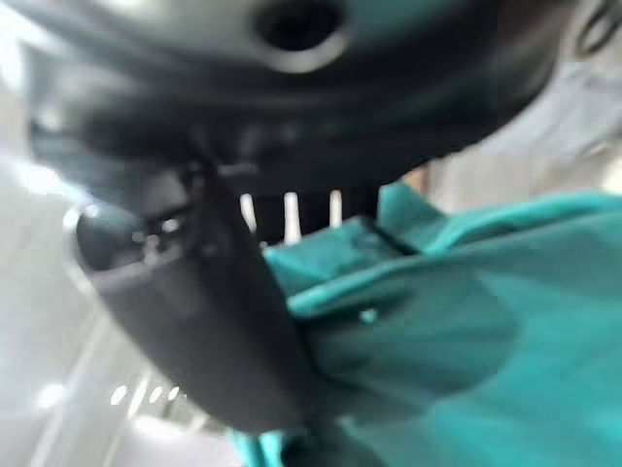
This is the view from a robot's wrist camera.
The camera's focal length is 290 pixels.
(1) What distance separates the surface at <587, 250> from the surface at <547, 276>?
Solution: 15 mm
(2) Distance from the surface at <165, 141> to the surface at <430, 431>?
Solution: 104 mm
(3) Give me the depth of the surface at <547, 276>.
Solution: 89 mm
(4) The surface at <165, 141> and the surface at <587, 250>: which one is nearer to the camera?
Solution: the surface at <165, 141>
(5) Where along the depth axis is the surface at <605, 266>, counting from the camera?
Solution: 87 mm
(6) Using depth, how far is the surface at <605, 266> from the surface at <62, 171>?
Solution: 141 mm
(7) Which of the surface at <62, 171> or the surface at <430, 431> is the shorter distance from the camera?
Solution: the surface at <62, 171>
